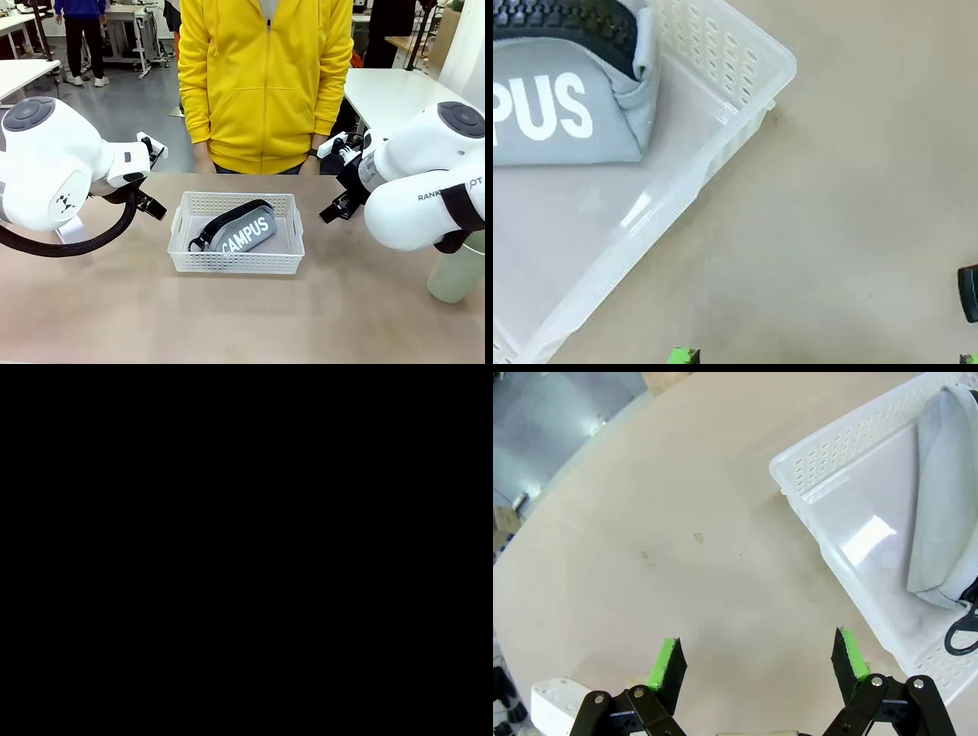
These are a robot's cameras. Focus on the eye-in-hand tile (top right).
Pixel (x=561, y=11) — depth? Don't use digits.
seven inches
Depth of pixel (x=822, y=354) from the viewer? Don't use digits.
nine inches
Camera distance of pixel (x=937, y=167)? Don't use digits.
ten inches
What distance separates pixel (x=822, y=354) from pixel (x=611, y=359)? Don't use digits.
four inches
